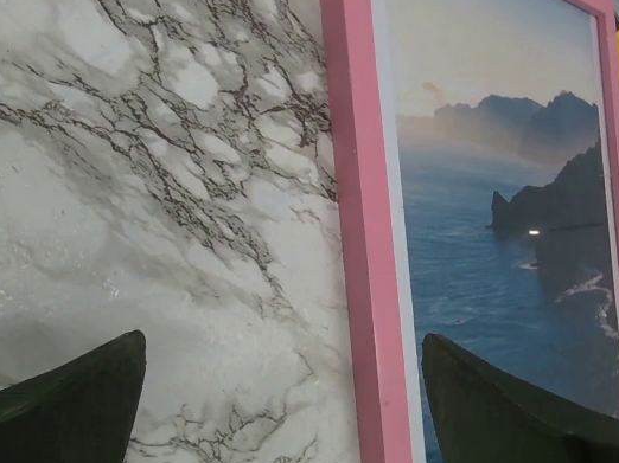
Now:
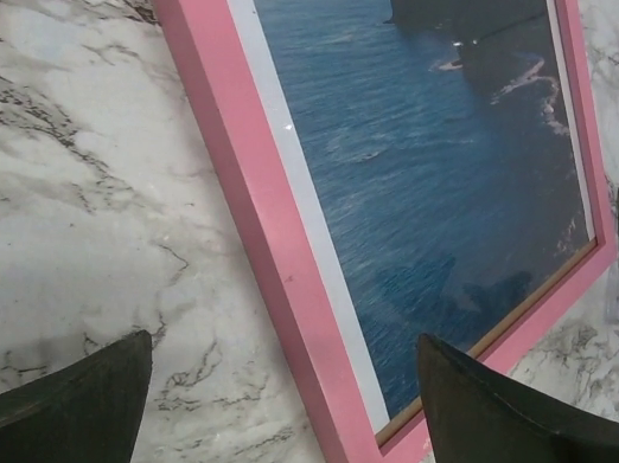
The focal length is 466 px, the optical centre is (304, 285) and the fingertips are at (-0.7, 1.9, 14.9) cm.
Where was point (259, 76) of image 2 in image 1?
[396, 243]
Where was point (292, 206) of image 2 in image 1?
[399, 347]
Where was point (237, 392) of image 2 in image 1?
out of view
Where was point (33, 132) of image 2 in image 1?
[246, 256]
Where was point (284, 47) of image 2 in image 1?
[415, 233]
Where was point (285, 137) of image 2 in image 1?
[405, 289]
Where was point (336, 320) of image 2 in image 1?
[411, 446]
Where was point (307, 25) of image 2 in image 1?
[433, 221]
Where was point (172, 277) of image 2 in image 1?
[300, 379]
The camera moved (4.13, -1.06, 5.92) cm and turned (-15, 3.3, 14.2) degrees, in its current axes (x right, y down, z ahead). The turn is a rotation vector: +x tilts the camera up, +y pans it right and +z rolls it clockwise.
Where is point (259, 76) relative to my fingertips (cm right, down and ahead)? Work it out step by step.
Same point in image 1: (396, 243)
Lens distortion: small
Corrected for the turn = (396, 243) rotated by (15, -3.3, -14.2) degrees = (344, 96)
Parallax in x = 344 - 259 = 85 px
Pixels from centre = 344 - 304 = 40 px
Depth = (focal length * move right - pixels from centre * move ahead) / parallax = (466 * 4.13 - 40 * 5.92) / 85 = (1924.58 - 236.8) / 85 = 1687.78 / 85 = 19.9 cm
Right of the camera = (x - centre x) * depth / focal length = (259 - 304) * 19.9 / 466 = -1.9 cm
Down from the camera = (y - centre y) * depth / focal length = (76 - 285) * 19.9 / 466 = -8.9 cm
From the fingertips = (right, down, depth) - fingertips = (-1.9, -8.9, 19.9) - (-0.7, 1.9, 14.9) = (-1.2, -10.8, 5.0) cm
Would the fingertips close on that exact spot? no
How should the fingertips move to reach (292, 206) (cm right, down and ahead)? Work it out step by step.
Same point in image 1: (399, 347)
Lens distortion: small
Corrected for the turn = (399, 347) rotated by (15, -3.3, -14.2) degrees = (369, 204)
Parallax in x = 369 - 292 = 77 px
Pixels from centre = 369 - 304 = 65 px
Depth = (focal length * move right - pixels from centre * move ahead) / parallax = (466 * 4.13 - 65 * 5.92) / 77 = (1924.58 - 384.8) / 77 = 1539.78 / 77 = 20.0 cm
Right of the camera = (x - centre x) * depth / focal length = (292 - 304) * 20.0 / 466 = -0.5 cm
Down from the camera = (y - centre y) * depth / focal length = (206 - 285) * 20.0 / 466 = -3.4 cm
From the fingertips = (right, down, depth) - fingertips = (-0.5, -3.4, 20.0) - (-0.7, 1.9, 14.9) = (0.2, -5.3, 5.1) cm
Would the fingertips close on that exact spot? no
